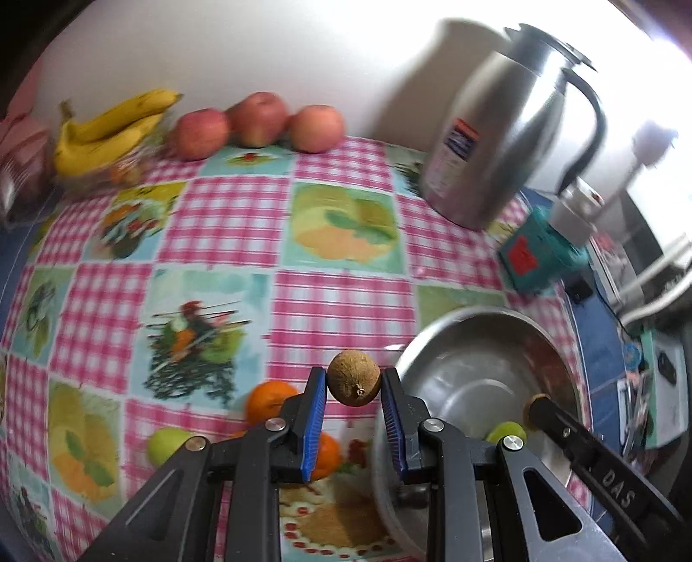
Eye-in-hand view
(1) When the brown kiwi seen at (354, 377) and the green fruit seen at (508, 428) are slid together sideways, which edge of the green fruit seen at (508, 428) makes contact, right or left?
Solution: left
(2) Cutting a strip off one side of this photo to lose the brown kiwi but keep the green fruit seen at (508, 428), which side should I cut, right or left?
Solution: left
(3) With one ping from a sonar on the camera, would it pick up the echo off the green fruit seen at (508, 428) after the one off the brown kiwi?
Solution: yes
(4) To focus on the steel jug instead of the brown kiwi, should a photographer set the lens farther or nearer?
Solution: farther
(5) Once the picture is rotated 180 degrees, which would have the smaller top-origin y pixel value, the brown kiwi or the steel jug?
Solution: the brown kiwi
